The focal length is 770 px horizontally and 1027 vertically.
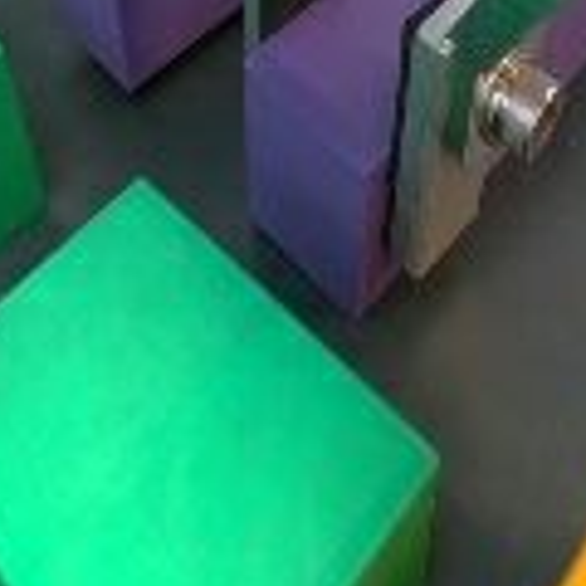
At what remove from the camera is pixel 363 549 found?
0.09m

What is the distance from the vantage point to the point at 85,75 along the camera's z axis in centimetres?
18.8

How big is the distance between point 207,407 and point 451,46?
5.4 centimetres

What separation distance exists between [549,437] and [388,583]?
4.6cm

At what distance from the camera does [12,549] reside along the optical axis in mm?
92

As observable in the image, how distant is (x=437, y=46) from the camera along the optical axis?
114 millimetres

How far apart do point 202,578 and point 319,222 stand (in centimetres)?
6.9

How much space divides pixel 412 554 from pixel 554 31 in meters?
0.10

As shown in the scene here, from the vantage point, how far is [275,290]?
153mm

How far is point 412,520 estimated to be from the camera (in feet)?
0.32

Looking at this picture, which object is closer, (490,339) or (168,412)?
(168,412)

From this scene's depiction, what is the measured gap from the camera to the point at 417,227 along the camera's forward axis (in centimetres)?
13.6

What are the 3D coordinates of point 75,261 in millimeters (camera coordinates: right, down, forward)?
(-33, -4, 115)

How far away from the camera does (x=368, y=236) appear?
0.14 meters

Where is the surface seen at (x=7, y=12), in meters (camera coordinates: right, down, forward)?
(-0.075, -0.055, 0.203)

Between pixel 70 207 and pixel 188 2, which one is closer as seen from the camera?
pixel 70 207

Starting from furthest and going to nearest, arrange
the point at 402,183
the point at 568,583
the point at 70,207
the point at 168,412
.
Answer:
the point at 70,207 > the point at 402,183 > the point at 168,412 > the point at 568,583

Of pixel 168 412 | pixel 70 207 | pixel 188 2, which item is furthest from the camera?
pixel 188 2

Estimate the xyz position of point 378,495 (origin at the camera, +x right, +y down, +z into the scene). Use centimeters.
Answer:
(1.1, 1.9, 9.3)

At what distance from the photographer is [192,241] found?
4.57 inches

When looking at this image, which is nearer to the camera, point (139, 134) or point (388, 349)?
point (388, 349)

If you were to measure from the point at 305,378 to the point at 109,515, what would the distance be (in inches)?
1.11
